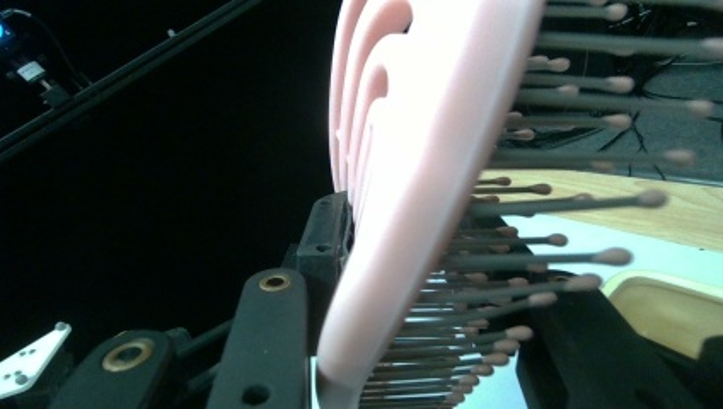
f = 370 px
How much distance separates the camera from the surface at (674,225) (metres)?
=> The surface at (674,225) sits about 0.325 m away.
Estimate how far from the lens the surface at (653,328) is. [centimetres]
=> Close to 19.6 cm.
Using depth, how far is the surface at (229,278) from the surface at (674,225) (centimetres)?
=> roughly 101.9 cm
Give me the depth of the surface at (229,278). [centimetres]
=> Maybe 107.7 cm.
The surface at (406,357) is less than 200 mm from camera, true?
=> Yes.
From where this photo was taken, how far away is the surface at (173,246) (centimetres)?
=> Roughly 96.8 cm from the viewpoint.
